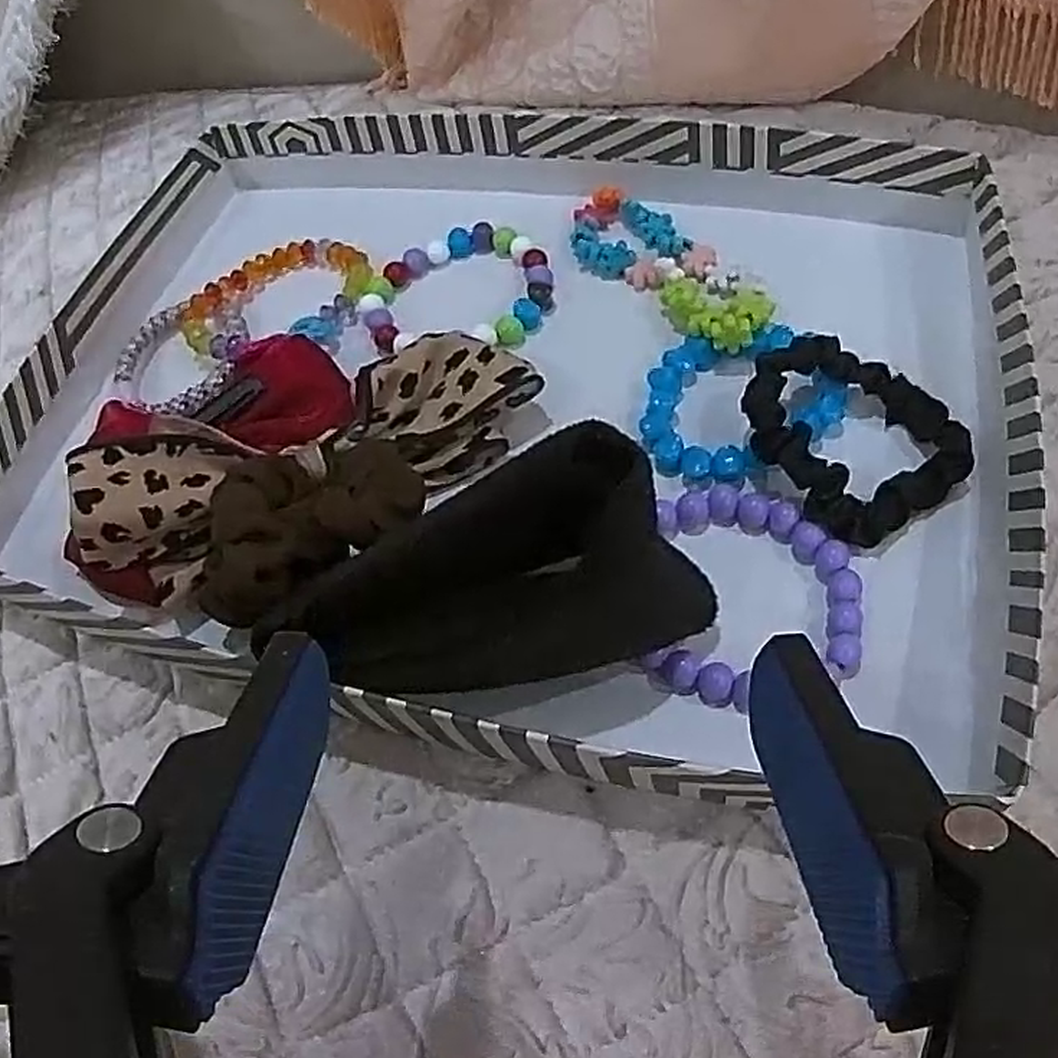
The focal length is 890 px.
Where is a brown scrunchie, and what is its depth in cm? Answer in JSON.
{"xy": [282, 521], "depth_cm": 22.0}
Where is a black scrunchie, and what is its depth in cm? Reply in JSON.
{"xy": [914, 410], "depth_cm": 24.6}
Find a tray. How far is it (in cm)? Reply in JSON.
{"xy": [881, 242], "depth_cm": 30.6}
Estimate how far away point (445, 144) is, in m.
0.348
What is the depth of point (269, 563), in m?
0.210
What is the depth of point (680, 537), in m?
0.245
